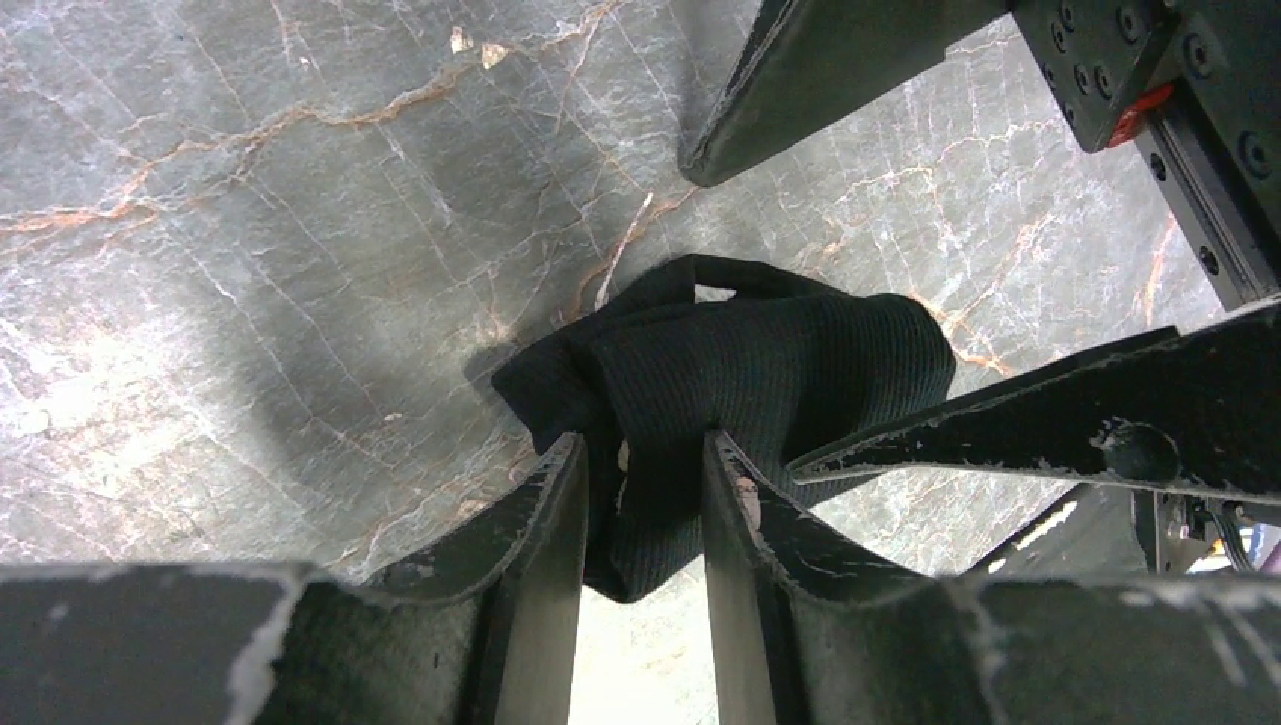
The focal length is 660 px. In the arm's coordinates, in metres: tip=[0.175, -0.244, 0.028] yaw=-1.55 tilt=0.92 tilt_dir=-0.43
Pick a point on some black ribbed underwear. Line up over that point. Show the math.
Black ribbed underwear: at (786, 355)
Going straight down, the gripper lands at: (641, 445)
Error right in the image ≈ 0.026 m
Error up in the image ≈ 0.020 m
Image right, in the arm's axes = (cos(yaw), sin(yaw)) = (cos(-1.55), sin(-1.55)) = (0.021, -1.000)
Image up, in the arm's axes = (-sin(yaw), cos(yaw)) = (1.000, 0.021)
Move = error right × image right + error up × image up = 0.026 × (0.021, -1.000) + 0.020 × (1.000, 0.021) = (0.021, -0.026) m
Target = tip + move = (0.175, -0.244) + (0.021, -0.026) = (0.196, -0.270) m
Length of the move = √(0.021² + (-0.026)²) = 0.033 m
Lined up already (within 0.02 m)? 0.033 ≥ 0.02, so no
